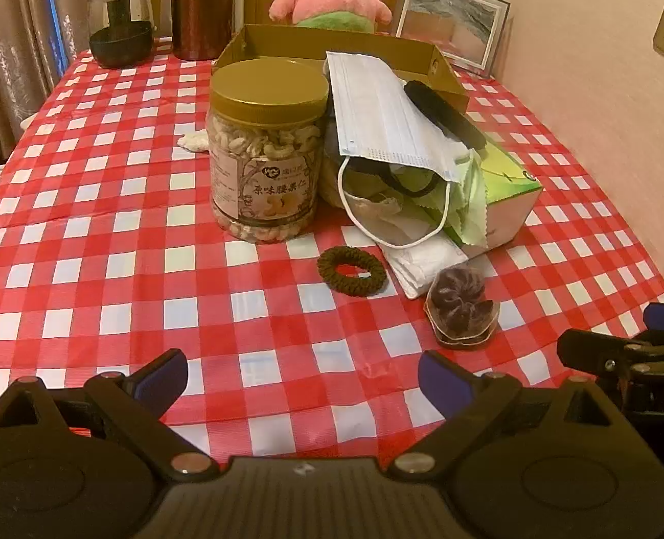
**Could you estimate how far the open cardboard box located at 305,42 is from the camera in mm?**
569

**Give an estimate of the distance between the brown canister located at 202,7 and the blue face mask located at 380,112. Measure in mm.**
462

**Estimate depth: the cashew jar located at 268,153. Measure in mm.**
267

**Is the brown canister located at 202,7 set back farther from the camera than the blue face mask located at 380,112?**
yes

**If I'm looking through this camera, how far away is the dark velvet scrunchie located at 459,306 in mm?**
271

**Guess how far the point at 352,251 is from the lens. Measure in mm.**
320

